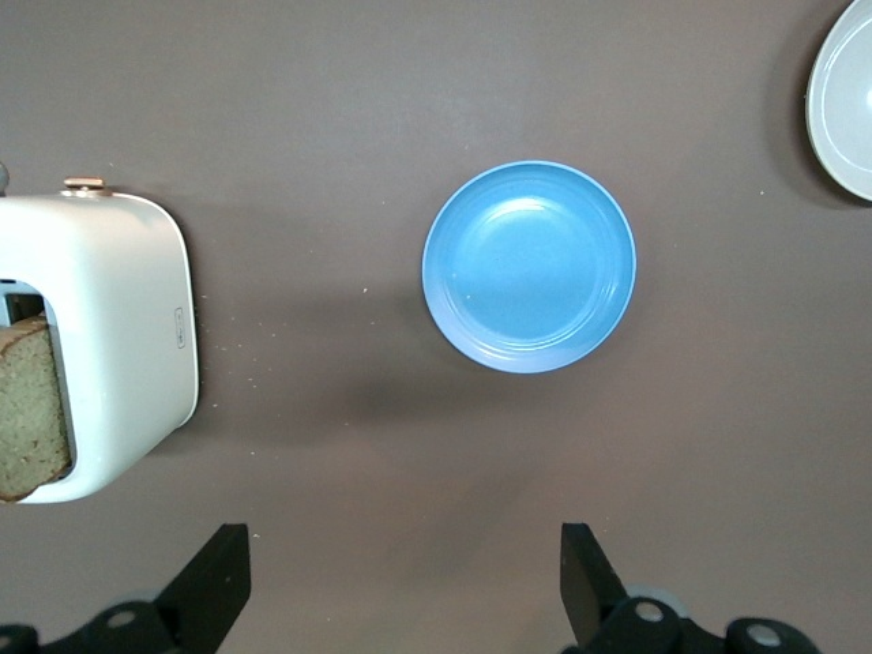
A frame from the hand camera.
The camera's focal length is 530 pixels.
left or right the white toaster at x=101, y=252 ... Left
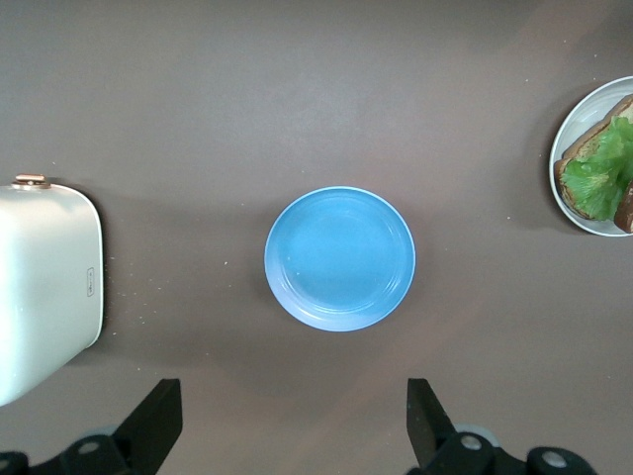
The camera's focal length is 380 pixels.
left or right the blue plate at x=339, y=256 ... Right
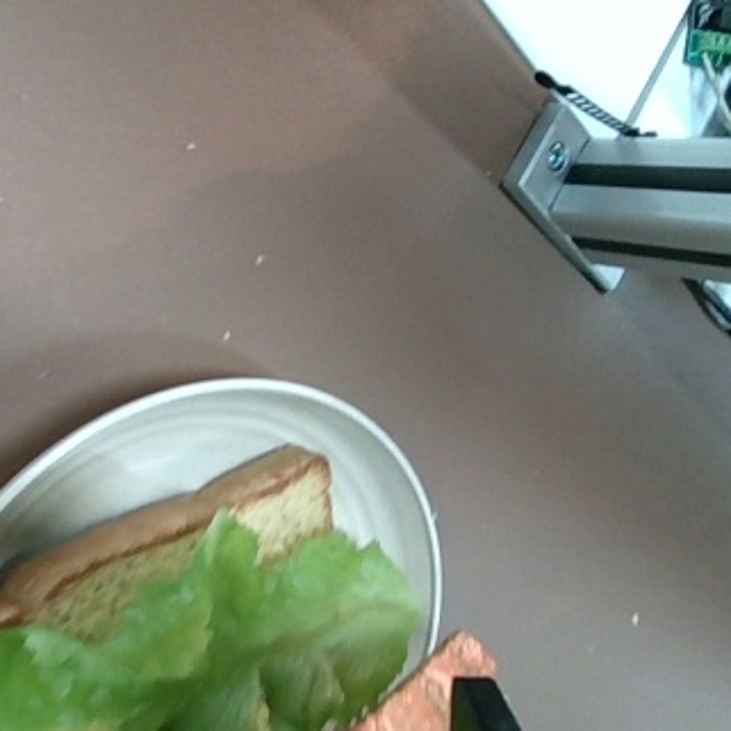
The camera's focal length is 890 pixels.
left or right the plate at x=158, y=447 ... Left
